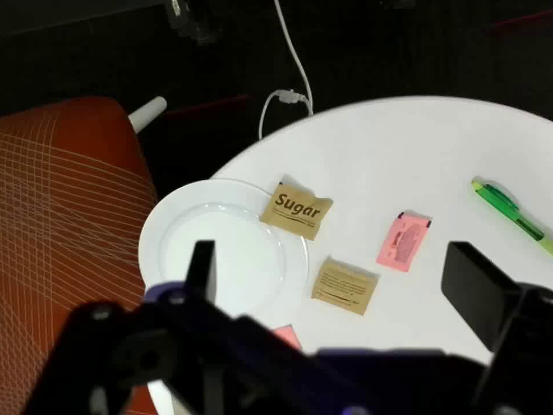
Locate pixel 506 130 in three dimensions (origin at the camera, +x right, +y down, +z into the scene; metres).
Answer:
(0.215, -0.072, 0.413)

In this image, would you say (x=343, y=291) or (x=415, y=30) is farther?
(x=415, y=30)

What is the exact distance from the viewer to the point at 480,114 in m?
0.409

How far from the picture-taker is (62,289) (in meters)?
0.764

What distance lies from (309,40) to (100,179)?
0.638 m

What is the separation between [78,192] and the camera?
0.722m

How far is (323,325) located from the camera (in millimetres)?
481

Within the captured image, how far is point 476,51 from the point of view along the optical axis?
3.518ft

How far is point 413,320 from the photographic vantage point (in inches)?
18.75

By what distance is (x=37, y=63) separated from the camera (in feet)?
3.610

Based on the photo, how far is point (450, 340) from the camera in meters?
0.483

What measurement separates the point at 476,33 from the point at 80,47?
0.998 meters

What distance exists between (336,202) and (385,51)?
77.0cm

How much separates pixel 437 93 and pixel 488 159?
2.459 ft

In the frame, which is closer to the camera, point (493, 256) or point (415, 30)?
point (493, 256)

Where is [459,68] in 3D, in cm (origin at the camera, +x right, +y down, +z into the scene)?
(45.2, -34.6, 108.4)

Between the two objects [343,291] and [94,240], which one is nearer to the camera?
[343,291]

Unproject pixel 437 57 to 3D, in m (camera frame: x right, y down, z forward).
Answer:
(0.396, -0.371, 1.077)

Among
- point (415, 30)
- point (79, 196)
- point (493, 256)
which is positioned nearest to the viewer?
point (493, 256)

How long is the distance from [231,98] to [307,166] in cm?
73.8

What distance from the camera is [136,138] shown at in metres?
0.801

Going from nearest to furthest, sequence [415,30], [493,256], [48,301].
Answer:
[493,256]
[48,301]
[415,30]

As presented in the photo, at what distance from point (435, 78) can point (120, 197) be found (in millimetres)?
822
